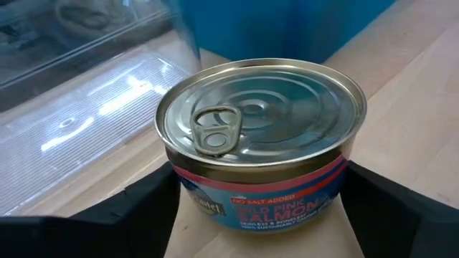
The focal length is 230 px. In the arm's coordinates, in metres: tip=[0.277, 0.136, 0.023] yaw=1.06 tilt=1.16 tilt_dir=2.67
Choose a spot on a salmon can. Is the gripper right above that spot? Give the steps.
Salmon can: at (262, 136)
Going straight down, the gripper lands at: (253, 171)
Gap right in the image ≈ 0.003 m
Gap up in the image ≈ -0.004 m
Image right, in the arm's axes = (cos(yaw), sin(yaw)) = (cos(1.06), sin(1.06)) = (0.489, 0.872)
Image up, in the arm's axes = (-sin(yaw), cos(yaw)) = (-0.872, 0.489)
Move = gap right * image right + gap up * image up = 0.003 * (0.489, 0.872) + (-0.004) * (-0.872, 0.489) = (0.005, 0.001) m
New position = tip + move = (0.277, 0.136) + (0.005, 0.001) = (0.282, 0.137) m
Distance to move = sqrt(0.005^2 + 0.001^2) = 0.005 m
Lined up (within 0.02 m)? 0.005 < 0.02, so yes
